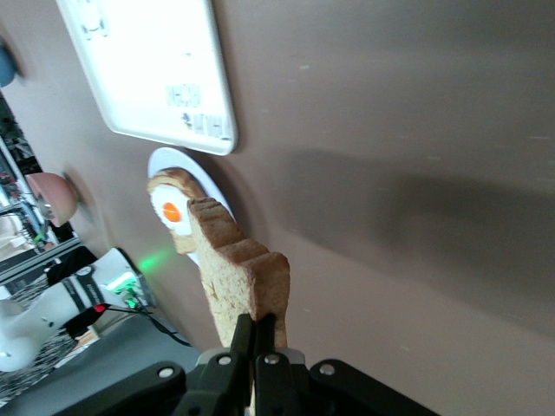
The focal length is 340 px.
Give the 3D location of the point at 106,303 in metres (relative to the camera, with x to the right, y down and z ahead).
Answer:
(-0.537, 0.293, 1.032)

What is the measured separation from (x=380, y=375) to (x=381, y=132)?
0.321 metres

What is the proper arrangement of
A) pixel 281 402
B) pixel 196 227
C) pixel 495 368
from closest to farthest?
pixel 281 402, pixel 196 227, pixel 495 368

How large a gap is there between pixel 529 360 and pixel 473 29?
0.264 m

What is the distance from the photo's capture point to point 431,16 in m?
0.215

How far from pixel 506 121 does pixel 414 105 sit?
61 mm

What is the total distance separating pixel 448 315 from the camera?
1.024 feet

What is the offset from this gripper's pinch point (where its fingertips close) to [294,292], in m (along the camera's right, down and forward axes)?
(0.032, 0.058, 0.313)

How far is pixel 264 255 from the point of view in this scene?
15.4cm

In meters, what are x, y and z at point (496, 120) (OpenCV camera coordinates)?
(0.141, -0.058, 0.216)

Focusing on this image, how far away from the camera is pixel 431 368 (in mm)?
359

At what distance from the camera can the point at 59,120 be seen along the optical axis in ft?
2.924

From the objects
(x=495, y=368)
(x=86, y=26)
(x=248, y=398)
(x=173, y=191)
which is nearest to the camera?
(x=248, y=398)

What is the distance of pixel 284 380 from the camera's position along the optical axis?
0.334 ft

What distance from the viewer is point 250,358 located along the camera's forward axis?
5.06 inches

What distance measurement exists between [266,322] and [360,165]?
19.6 cm

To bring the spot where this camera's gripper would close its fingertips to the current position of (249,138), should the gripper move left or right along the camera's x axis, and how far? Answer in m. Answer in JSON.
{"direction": "left", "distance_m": 0.024}

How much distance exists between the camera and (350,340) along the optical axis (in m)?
0.436

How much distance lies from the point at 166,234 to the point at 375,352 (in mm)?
492

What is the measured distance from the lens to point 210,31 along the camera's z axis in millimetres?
350

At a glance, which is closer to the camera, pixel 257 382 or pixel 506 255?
pixel 257 382

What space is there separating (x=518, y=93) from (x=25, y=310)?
1.154m

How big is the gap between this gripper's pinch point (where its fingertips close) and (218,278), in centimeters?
3.4

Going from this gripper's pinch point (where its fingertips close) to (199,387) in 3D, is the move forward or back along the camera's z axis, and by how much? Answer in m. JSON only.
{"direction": "back", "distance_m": 0.064}

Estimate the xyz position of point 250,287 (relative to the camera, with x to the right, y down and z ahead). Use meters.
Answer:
(-0.013, 0.033, 0.143)

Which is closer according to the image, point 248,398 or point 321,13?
point 248,398

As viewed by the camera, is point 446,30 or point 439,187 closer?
point 446,30
